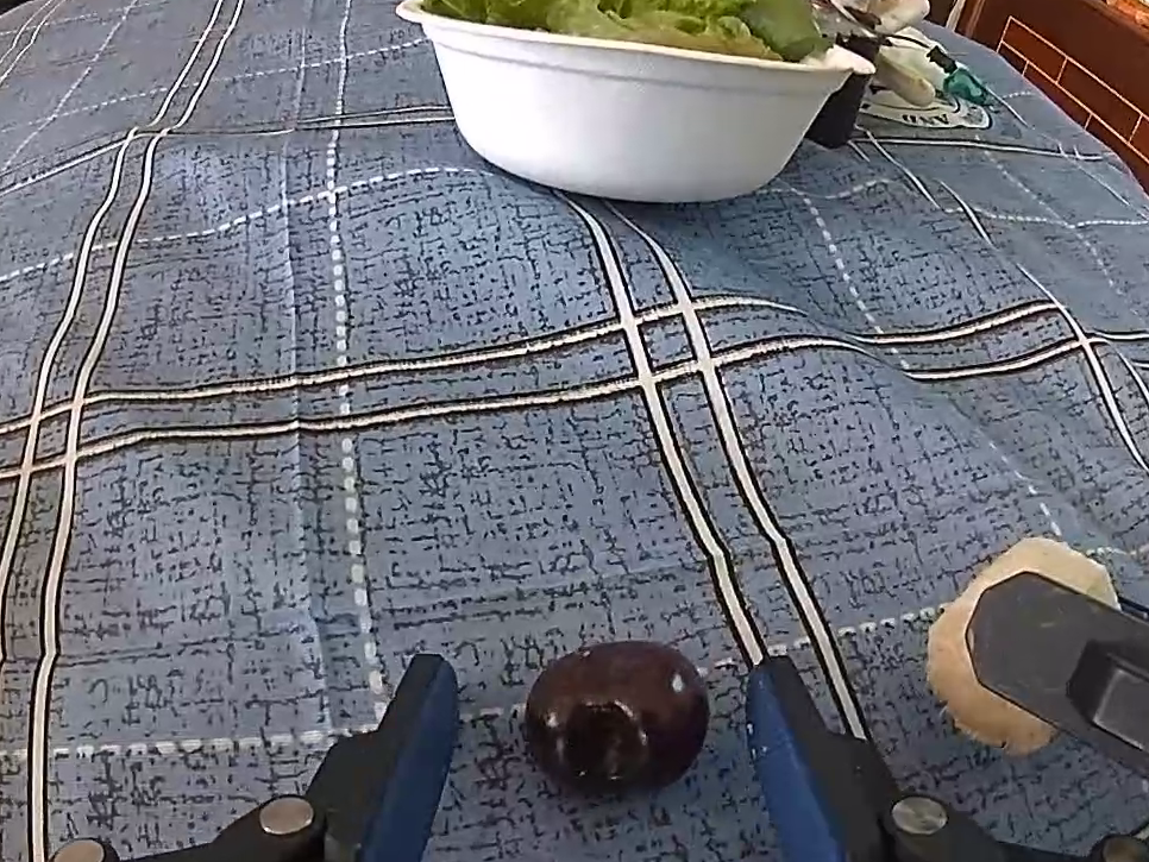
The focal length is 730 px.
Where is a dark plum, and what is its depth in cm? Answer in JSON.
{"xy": [616, 715], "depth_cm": 10.7}
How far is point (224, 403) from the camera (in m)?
0.15
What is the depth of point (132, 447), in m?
0.14
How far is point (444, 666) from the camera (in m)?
0.11
